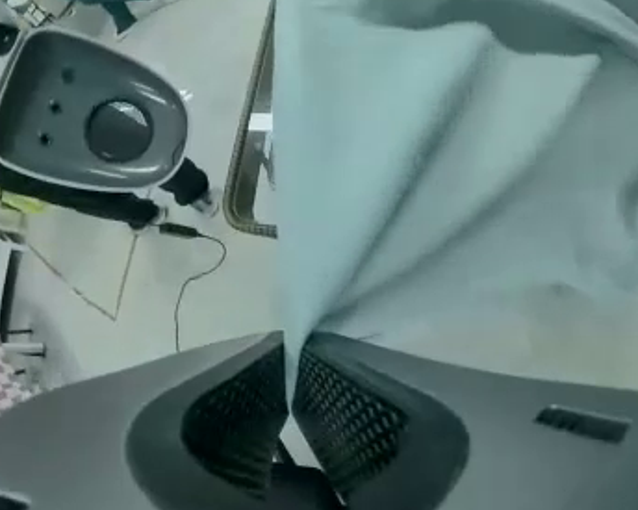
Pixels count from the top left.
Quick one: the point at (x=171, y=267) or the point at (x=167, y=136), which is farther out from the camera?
the point at (x=171, y=267)
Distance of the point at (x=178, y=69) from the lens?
approx. 1.4 m
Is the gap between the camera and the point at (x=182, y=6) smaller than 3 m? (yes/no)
yes
